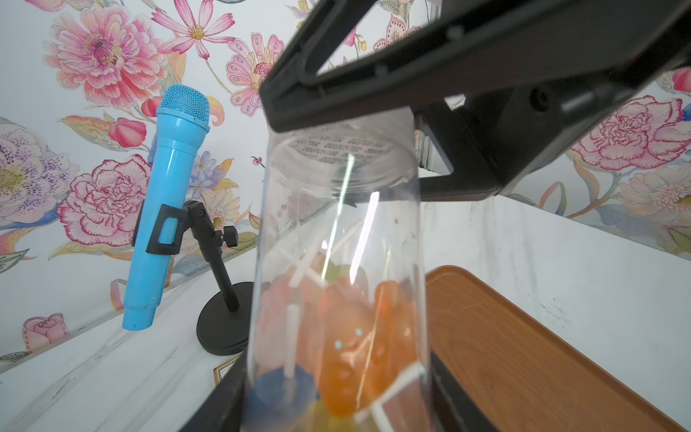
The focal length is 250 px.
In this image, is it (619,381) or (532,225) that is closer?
(619,381)

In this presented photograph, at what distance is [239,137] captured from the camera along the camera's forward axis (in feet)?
1.494

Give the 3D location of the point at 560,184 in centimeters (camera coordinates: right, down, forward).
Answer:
(49.7, -7.0, 59.2)

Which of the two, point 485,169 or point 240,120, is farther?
point 240,120

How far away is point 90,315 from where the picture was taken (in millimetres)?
407

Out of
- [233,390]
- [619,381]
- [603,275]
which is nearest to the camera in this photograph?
[233,390]

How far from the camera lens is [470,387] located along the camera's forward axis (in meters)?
0.290

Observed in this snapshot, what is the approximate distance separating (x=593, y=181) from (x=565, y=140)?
65.8 centimetres

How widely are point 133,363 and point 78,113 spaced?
32.1cm

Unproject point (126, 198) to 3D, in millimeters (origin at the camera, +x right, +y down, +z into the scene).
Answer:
(-344, -25, 380)

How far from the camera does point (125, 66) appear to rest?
32.7 cm

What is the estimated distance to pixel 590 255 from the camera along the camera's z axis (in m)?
0.452

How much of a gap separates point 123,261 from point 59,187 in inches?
5.38

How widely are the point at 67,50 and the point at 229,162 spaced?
229mm

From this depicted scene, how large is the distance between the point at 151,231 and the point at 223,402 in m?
0.233

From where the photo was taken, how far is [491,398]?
28.1cm

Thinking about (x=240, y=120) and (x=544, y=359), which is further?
(x=240, y=120)

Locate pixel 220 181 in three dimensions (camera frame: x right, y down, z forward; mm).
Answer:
(-236, -61, 462)

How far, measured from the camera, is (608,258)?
1.454 feet

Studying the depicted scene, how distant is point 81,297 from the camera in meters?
0.390

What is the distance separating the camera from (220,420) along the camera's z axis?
0.066 m

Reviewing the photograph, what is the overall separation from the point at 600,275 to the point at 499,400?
29.8 cm

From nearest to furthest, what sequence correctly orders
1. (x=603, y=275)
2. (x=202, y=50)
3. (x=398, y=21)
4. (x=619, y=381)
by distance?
(x=619, y=381) < (x=202, y=50) < (x=603, y=275) < (x=398, y=21)
